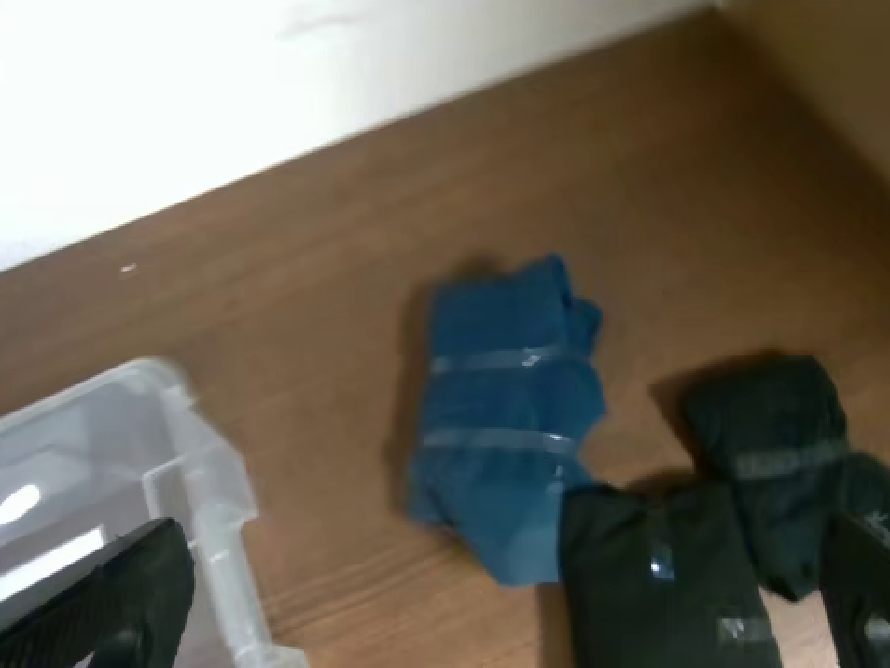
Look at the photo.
- I need the offset from my fingertips to the dark garment at (663, 596) along my own left/right, up/down and forward/back axes. Reply in plain English.
- To bring the fingertips to the dark garment at (663, 596), the gripper must move 12.0 cm to the right, 25.1 cm down and 21.5 cm forward.
